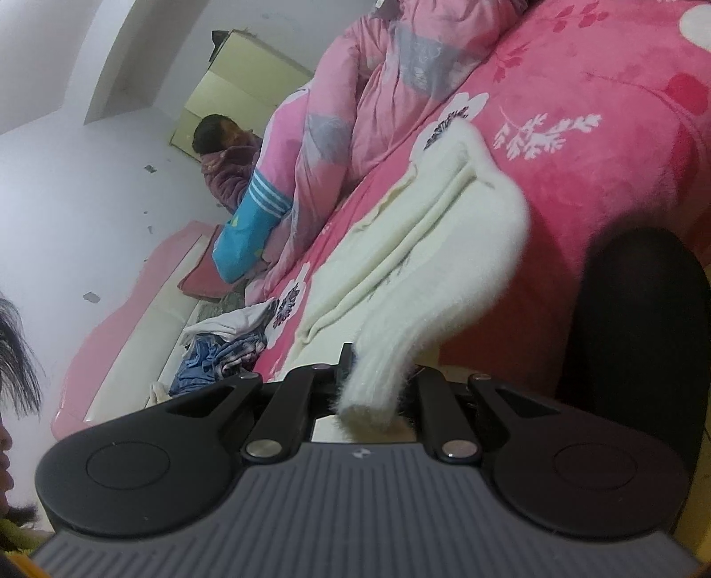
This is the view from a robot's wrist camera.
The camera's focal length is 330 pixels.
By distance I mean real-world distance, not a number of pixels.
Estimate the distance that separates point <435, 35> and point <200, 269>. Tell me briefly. Best guess: 1.4 m.
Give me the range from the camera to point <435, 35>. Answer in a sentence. The camera is 0.6 m from point <435, 35>.
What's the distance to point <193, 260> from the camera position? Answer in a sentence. The depth is 1.6 m.
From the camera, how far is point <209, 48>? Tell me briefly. Roughly 2.1 m from the viewpoint.
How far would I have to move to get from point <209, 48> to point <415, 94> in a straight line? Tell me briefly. Straight line: 2.5 m.
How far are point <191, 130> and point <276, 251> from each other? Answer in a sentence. The distance is about 1.8 m.
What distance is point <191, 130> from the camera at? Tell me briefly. 2.2 m, roughly.
